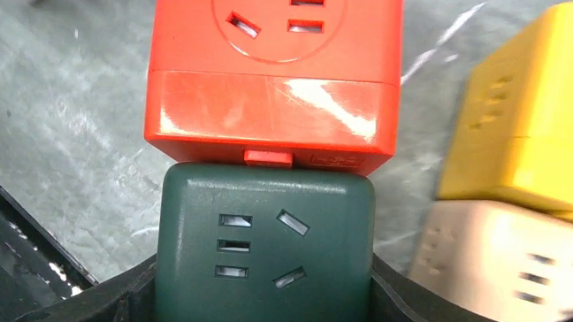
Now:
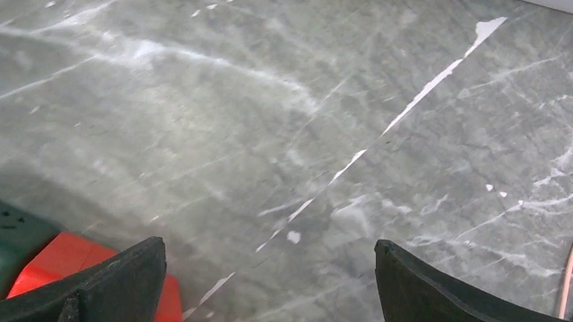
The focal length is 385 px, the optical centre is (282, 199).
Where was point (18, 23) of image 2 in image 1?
out of view
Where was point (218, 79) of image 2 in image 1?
out of view
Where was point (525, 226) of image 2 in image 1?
out of view
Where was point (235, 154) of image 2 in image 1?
out of view
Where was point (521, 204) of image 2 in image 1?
out of view
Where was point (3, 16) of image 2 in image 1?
out of view
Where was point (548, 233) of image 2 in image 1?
out of view
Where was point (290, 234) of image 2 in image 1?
out of view
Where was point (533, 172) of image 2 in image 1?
out of view
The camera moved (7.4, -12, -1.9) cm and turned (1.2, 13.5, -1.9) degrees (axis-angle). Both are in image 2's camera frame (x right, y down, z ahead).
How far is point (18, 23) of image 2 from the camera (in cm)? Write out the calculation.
Match in image 1: out of view, so can't triangulate
Depth ≈ 17.8 cm
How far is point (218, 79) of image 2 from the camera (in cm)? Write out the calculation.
Match in image 1: out of view, so can't triangulate
Depth ≈ 19.6 cm
